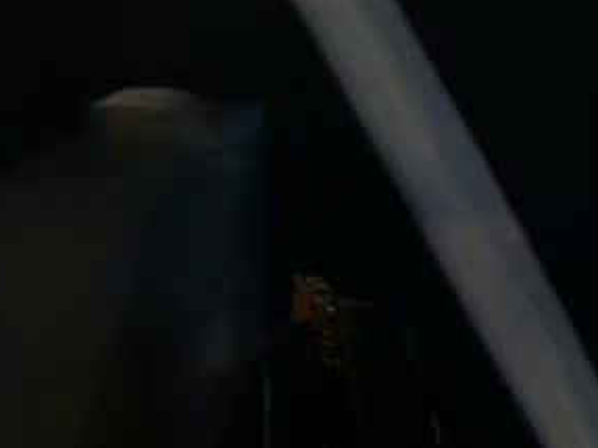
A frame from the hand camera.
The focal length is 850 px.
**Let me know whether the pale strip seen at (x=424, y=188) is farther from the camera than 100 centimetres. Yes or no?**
no

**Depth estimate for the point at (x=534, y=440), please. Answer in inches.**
around 25.8 inches

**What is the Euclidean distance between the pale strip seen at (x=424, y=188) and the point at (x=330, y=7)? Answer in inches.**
around 5.9 inches

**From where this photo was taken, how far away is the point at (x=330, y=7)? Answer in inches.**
around 23.9 inches

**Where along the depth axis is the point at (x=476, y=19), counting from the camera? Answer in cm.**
around 60.4 centimetres

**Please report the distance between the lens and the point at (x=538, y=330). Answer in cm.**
around 64.9 centimetres

